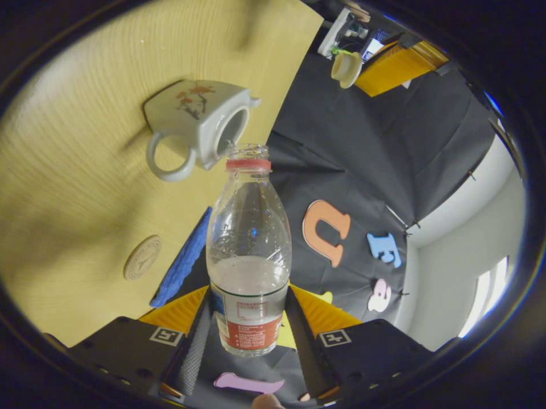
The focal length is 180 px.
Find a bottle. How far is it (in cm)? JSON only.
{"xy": [247, 237], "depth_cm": 10.2}
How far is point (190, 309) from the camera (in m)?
0.094
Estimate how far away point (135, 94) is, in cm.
6.4
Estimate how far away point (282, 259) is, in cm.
10.8
